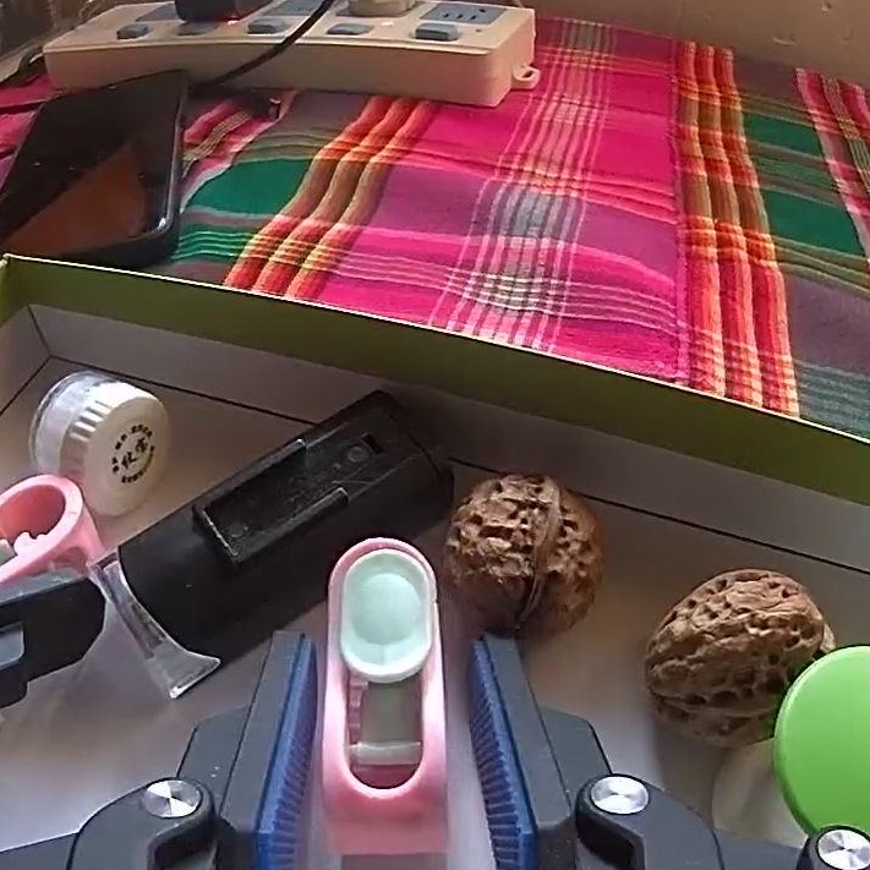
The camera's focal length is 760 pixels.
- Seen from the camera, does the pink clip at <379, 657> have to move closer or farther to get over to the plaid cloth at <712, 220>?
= farther
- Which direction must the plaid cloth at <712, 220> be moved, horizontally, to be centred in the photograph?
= left
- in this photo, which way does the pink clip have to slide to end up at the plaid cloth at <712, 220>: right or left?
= right
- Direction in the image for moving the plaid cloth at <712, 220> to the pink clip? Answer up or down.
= down
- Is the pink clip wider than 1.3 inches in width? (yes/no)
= no
